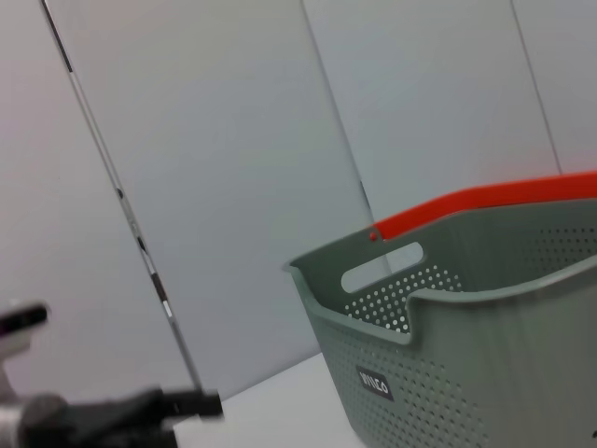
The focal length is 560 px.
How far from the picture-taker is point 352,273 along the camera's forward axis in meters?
0.916

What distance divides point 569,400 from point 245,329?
59.3 cm

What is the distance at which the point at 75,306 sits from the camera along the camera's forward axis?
2.529 ft

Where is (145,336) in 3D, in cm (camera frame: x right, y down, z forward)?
(-22.3, 15.6, 80.0)

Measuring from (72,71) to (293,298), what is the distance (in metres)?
0.451

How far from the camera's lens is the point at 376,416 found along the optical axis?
0.481 m

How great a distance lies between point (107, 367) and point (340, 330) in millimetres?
442

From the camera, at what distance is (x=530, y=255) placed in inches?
23.77

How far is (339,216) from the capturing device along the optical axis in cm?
90.6

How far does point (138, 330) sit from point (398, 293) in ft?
1.234

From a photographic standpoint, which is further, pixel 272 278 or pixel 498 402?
pixel 272 278

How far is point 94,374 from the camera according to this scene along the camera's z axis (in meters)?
0.778

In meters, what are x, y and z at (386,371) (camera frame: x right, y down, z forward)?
(0.061, 0.108, 0.421)

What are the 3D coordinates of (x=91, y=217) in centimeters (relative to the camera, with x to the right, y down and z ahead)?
(-29.1, -1.2, 78.0)

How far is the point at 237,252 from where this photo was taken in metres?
0.847

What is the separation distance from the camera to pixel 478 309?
11.78 inches

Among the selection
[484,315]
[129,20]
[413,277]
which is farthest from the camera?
[129,20]

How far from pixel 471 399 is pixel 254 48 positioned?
66.6cm

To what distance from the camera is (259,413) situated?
2.398 feet

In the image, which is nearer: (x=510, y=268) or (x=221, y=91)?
(x=510, y=268)

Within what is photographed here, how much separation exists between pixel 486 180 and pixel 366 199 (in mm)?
275

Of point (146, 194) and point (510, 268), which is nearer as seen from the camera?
point (510, 268)

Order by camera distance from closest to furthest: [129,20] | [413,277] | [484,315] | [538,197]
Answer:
1. [484,315]
2. [538,197]
3. [413,277]
4. [129,20]
